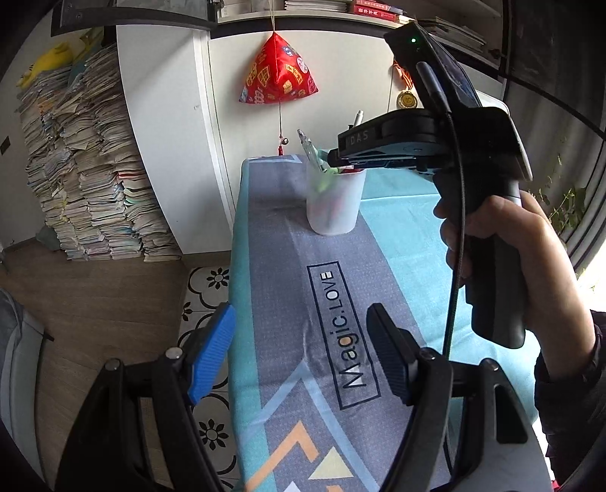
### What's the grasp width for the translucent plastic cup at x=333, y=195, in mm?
Just about 66mm.

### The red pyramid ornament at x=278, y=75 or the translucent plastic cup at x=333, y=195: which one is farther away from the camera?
The red pyramid ornament, by depth.

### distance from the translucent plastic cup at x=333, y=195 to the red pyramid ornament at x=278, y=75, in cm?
Straight line: 32.4cm.

